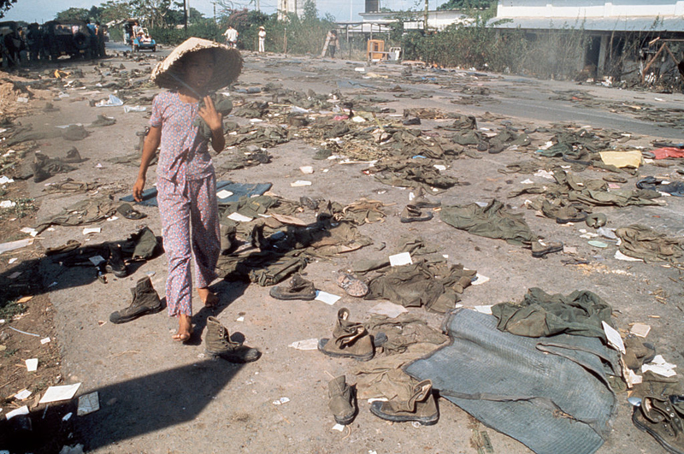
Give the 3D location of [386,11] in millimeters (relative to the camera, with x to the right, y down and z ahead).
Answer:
(4515, -22094, 51531)

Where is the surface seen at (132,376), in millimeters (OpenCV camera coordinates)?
(-1338, 954, 3203)

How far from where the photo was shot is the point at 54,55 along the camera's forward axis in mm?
28516

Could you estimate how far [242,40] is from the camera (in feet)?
141

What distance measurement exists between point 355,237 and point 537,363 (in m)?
2.53

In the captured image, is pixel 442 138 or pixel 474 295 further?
pixel 442 138

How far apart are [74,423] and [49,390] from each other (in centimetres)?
42

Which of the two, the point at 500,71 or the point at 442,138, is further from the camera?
the point at 500,71

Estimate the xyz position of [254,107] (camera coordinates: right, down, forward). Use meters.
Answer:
(-2.17, -2.96, 12.43)

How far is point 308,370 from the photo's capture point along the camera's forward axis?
3262 mm

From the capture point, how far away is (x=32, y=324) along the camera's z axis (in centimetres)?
381

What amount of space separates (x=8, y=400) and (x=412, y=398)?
7.90 ft

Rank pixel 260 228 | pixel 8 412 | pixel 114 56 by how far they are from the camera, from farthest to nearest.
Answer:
pixel 114 56 > pixel 260 228 > pixel 8 412

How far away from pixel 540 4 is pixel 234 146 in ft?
95.9

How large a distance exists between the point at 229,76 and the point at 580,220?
4.14m

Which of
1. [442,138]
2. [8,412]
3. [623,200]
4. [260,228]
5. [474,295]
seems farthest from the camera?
[442,138]

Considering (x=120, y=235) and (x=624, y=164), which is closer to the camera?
(x=120, y=235)

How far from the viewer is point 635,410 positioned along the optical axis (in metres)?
2.85

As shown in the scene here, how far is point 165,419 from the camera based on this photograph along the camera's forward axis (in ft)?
9.36

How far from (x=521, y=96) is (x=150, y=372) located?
622 inches

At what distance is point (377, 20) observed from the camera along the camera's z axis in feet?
164

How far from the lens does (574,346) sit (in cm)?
315

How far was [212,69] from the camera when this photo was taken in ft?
11.9
